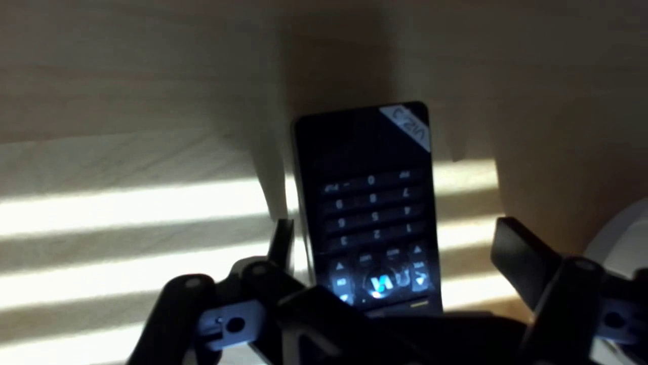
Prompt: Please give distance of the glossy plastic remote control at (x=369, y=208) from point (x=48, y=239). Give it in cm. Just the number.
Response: 13.1

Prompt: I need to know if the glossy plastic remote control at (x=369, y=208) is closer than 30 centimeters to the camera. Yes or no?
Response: yes

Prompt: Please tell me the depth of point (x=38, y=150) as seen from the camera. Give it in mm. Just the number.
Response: 144

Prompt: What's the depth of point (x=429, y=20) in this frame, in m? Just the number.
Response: 0.165

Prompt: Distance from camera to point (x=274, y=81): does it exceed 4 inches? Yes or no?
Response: yes

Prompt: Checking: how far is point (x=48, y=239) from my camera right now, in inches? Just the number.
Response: 5.9

